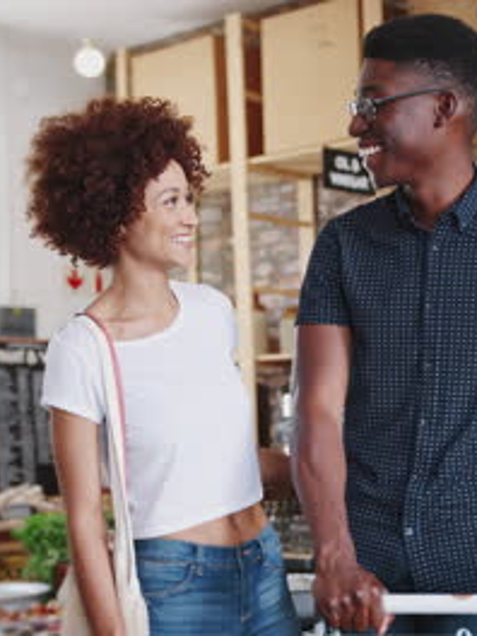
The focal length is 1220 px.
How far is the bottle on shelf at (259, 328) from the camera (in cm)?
648.2
